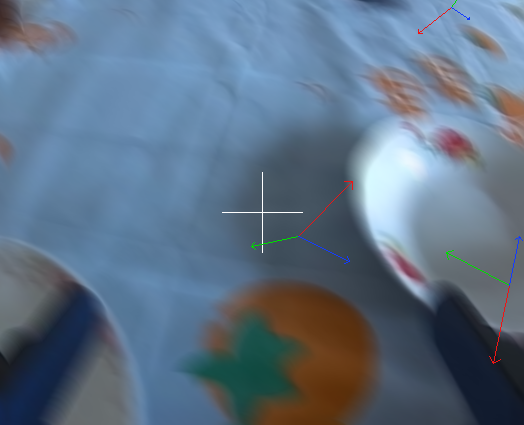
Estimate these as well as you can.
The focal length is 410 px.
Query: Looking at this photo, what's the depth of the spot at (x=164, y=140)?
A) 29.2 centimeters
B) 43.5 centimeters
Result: A
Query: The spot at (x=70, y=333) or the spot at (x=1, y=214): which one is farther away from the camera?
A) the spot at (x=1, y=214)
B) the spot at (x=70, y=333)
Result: A
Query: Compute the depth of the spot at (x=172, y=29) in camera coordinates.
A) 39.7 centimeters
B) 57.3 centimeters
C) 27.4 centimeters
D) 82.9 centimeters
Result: A
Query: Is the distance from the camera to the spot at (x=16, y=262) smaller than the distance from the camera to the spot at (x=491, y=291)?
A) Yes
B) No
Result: A
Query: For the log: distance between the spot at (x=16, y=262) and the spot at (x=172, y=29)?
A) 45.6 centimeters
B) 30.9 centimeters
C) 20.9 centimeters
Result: B
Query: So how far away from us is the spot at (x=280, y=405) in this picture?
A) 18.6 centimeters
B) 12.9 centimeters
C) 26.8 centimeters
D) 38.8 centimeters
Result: A
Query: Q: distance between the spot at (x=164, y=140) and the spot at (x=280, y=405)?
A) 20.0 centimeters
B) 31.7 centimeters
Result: A
